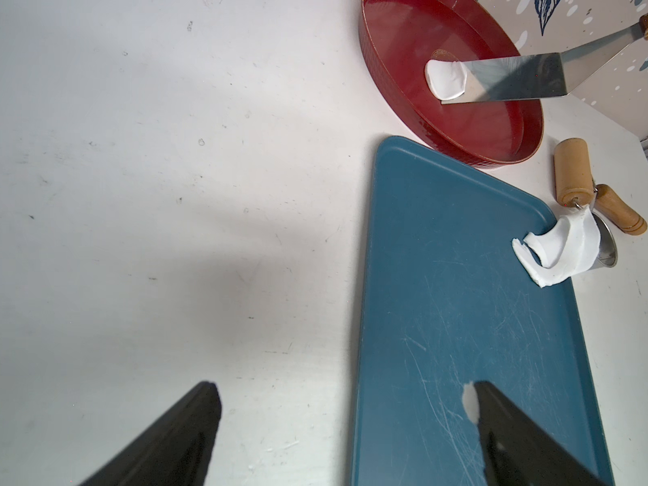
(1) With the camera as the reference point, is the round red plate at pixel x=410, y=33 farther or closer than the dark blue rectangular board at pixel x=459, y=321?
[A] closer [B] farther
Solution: [B]
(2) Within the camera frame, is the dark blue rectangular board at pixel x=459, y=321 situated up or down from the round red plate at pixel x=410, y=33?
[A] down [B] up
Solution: [A]
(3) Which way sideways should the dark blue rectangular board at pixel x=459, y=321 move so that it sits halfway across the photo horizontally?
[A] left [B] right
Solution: [A]
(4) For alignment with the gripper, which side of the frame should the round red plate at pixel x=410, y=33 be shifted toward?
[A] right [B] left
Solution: [B]
